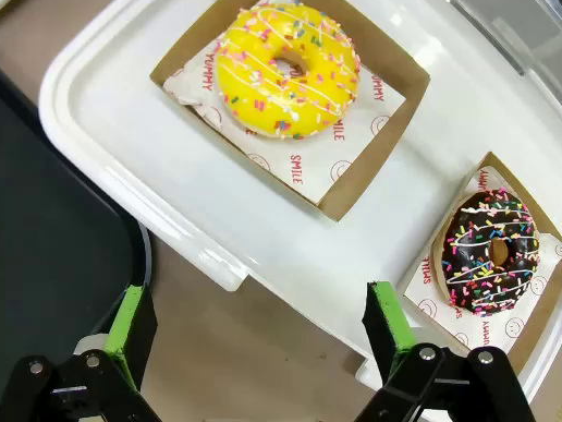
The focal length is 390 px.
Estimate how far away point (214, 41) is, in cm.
25.3
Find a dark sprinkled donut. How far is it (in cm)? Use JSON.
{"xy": [488, 275], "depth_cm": 24.1}
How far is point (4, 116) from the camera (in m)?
0.223
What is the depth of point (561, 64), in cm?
28.8
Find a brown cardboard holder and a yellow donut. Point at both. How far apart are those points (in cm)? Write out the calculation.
Brown cardboard holder: pixel (385, 57), depth ≈ 26.5 cm
Yellow donut: pixel (273, 103), depth ≈ 22.8 cm
Gap in the image plane ≈ 8.7 cm
Depth gap = 26.5 - 22.8 = 3.7 cm
Straight-line distance = √(gap in the image plane² + depth gap²) = √(8.7² + 3.7²) = 9.5 cm
